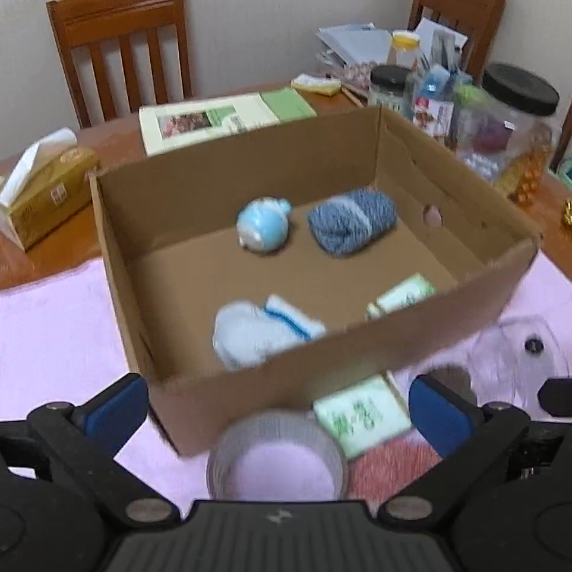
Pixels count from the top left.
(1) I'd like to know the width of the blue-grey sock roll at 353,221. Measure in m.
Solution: 0.052
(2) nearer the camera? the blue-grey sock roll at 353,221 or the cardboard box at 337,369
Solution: cardboard box
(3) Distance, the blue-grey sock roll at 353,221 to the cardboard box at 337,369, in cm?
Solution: 16.4
